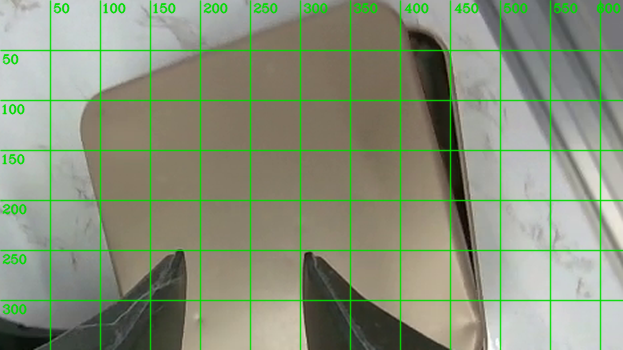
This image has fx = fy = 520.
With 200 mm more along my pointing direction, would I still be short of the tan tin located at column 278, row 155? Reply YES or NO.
NO
